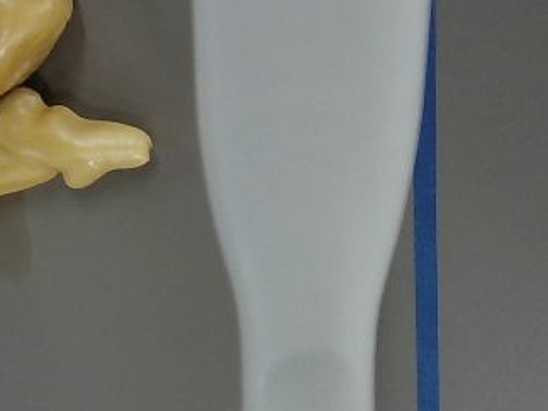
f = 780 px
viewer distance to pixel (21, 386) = 43 cm
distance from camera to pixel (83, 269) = 40 cm
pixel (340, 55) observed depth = 15 cm
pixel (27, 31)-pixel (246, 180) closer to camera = Pixel (246, 180)
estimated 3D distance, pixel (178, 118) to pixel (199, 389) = 14 cm
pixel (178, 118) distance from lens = 38 cm
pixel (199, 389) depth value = 40 cm
